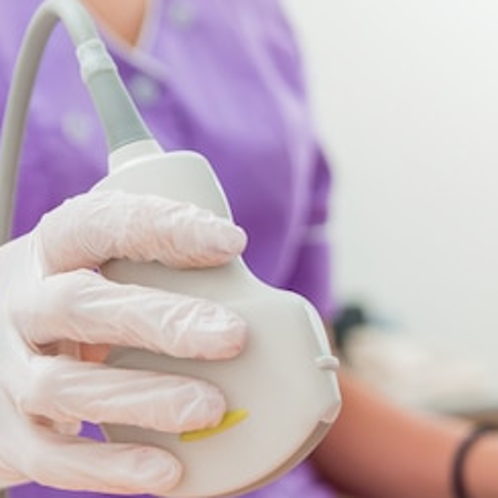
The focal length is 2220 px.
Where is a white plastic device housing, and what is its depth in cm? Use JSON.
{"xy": [249, 381], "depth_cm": 74.8}
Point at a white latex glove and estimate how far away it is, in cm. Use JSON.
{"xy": [45, 370], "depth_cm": 78.0}
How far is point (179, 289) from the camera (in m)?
0.765
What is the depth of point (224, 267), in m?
0.764
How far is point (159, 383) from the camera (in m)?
0.762
